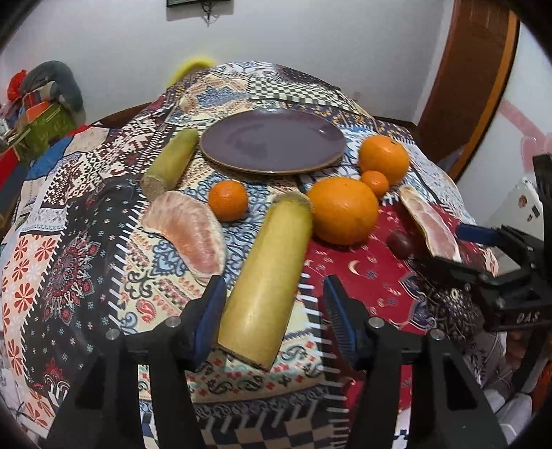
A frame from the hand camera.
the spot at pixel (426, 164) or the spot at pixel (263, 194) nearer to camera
The spot at pixel (263, 194) is the nearer one.
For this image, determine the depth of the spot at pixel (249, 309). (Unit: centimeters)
About 9.7cm.
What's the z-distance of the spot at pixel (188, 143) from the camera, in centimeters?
That's 23.0cm.
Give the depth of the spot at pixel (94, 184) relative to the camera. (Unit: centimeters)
20.7cm.
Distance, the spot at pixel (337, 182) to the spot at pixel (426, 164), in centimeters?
Just about 28.6cm.
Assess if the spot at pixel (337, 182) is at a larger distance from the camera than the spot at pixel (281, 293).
yes
